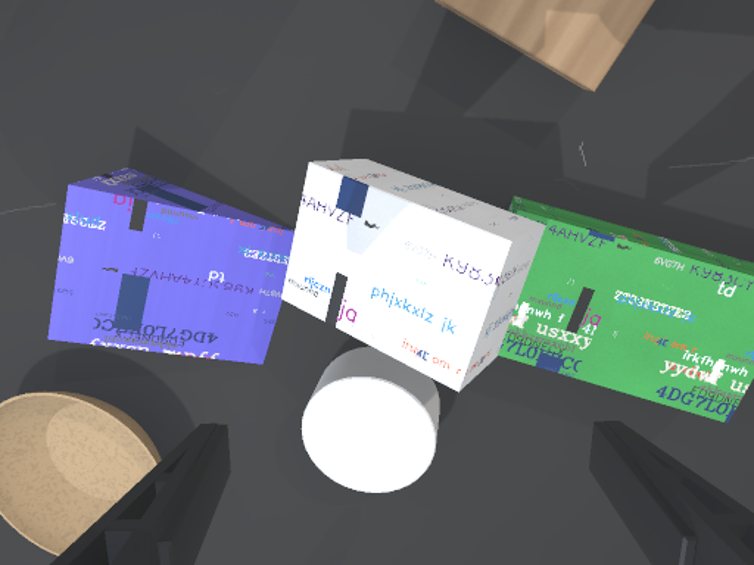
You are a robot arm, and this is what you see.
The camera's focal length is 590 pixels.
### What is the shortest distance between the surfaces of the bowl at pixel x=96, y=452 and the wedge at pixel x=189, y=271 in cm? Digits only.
3.3

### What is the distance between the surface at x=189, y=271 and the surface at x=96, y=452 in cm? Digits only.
12.5

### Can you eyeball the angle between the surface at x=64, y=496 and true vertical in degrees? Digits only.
44

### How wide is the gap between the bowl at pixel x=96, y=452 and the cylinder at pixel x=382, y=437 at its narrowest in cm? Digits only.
7.0

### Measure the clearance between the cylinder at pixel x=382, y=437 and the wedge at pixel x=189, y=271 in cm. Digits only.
2.6

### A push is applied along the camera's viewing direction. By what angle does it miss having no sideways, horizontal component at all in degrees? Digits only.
22

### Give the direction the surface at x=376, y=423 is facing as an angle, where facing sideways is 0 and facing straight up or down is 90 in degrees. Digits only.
90

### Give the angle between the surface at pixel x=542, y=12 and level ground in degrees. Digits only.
0

